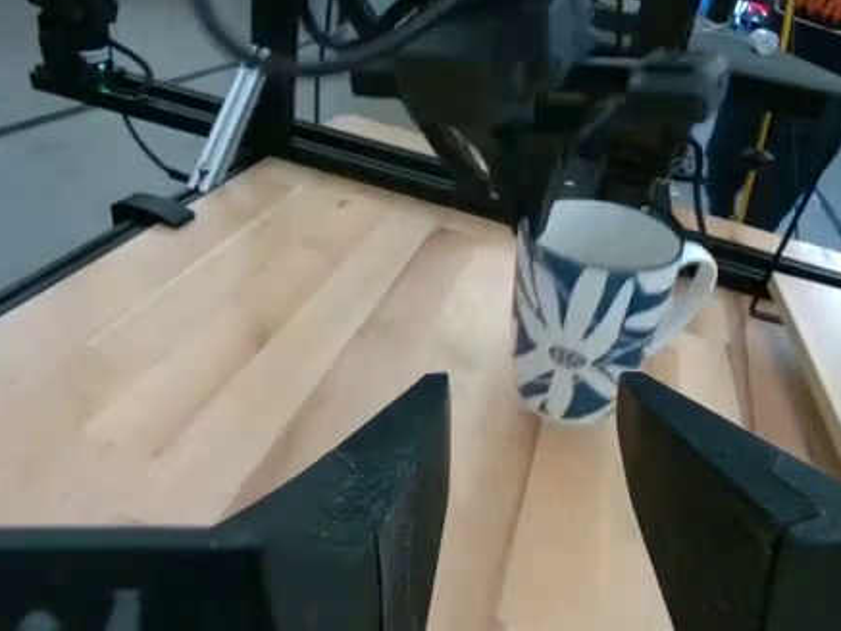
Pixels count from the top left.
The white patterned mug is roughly 122 millimeters across.
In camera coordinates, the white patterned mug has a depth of 316 millimeters.
